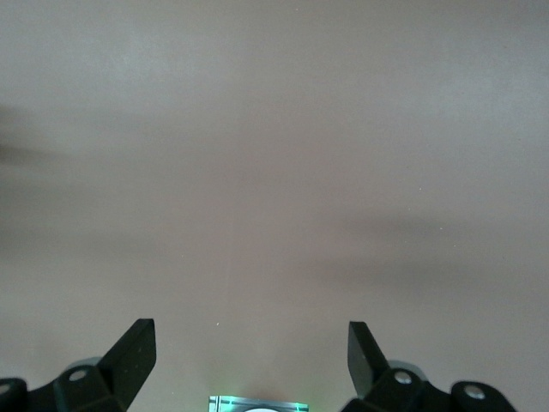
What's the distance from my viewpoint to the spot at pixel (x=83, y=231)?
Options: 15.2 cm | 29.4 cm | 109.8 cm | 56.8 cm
56.8 cm
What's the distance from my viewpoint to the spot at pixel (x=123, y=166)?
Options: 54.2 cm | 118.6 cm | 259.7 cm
54.2 cm
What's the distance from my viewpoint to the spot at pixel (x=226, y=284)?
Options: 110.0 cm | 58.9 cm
58.9 cm
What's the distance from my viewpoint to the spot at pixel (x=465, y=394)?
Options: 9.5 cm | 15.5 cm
9.5 cm
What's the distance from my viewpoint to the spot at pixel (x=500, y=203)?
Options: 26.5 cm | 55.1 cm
55.1 cm
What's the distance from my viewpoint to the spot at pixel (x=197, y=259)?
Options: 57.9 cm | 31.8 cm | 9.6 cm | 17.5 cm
57.9 cm
